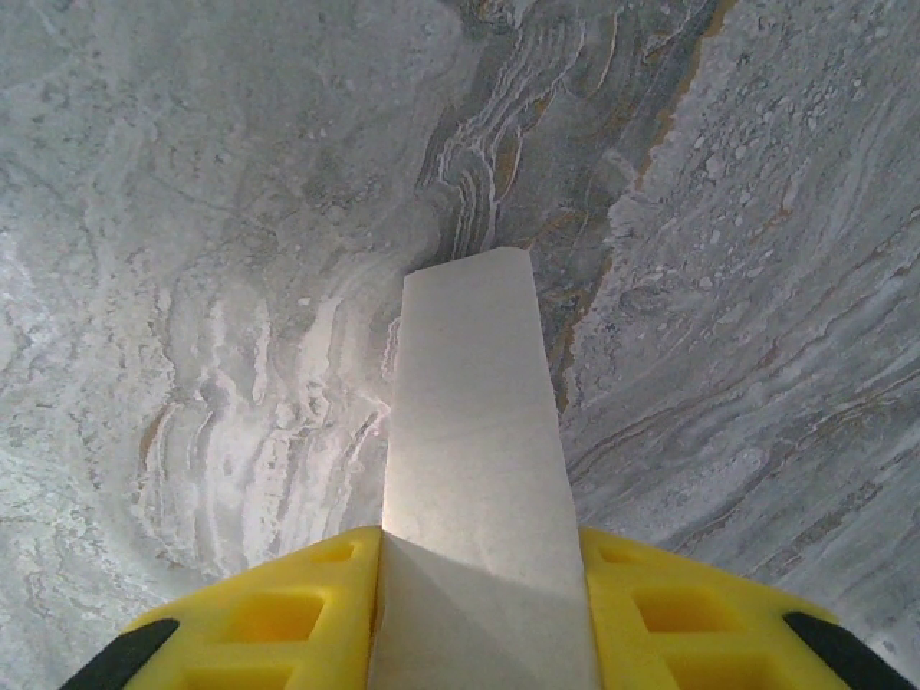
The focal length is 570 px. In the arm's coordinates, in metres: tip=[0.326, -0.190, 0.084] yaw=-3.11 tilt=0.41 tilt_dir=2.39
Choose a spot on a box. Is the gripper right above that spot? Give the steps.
Box: at (475, 417)
Where the gripper would land: (392, 305)
Error right in the image ≈ 0.005 m
Error up in the image ≈ 0.016 m, ignoring height (the point only appears below the landing spot because of the viewpoint)
Image right, in the arm's axes = (cos(yaw), sin(yaw)) = (cos(-3.11), sin(-3.11)) = (-1.000, -0.032)
Image up, in the arm's axes = (-sin(yaw), cos(yaw)) = (0.032, -1.000)
Move = error right × image right + error up × image up = 0.005 × (-1.000, -0.032) + 0.016 × (0.032, -1.000) = (-0.004, -0.016) m
Goal = tip + move = (0.326, -0.190) + (-0.004, -0.016) = (0.322, -0.206) m
Length of the move = √((-0.004)² + (-0.016)²) = 0.016 m
Lined up (within 0.02 m)? 0.016 < 0.02, so yes
